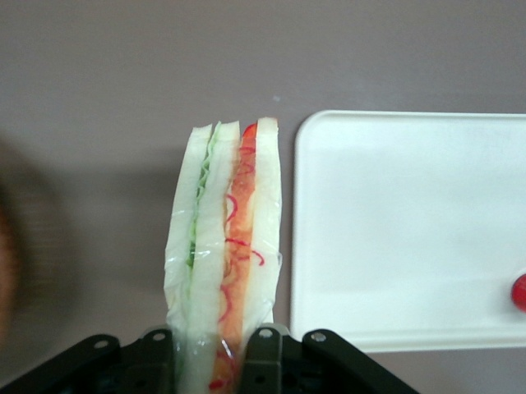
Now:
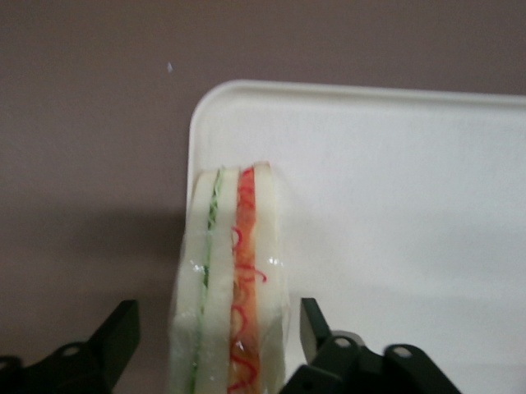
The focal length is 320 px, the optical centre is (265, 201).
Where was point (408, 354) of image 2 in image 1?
on the gripper
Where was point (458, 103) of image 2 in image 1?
[469, 115]
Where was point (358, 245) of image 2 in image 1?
[402, 211]
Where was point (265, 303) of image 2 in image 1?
moved
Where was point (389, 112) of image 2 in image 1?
[424, 123]
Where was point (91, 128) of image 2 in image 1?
hidden
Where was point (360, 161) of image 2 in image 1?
[404, 157]
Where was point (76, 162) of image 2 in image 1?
hidden
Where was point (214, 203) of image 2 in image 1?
moved
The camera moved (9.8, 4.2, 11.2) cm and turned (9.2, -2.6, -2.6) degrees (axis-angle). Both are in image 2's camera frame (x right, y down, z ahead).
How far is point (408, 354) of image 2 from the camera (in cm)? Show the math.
Match in image 1: it moves with the camera, so can't triangulate
Estimated depth ≈ 10.1 cm
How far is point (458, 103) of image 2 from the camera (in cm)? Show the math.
Match in image 1: (469, 115)
Lens distortion: small
With the camera's turn undone = (469, 115) rotated by (-9.2, 2.6, 2.6) degrees = (487, 176)
Shift in y = 176 - 103 = 73 px
Pixels from centre = 176 - 201 = -25 px
Depth = (focal length × move down - pixels from centre × move ahead) / shift = (320 × 4.2 - (-25) × 11.2) / 73 = (1344 - (-280)) / 73 = 1624 / 73 = 22.2 cm
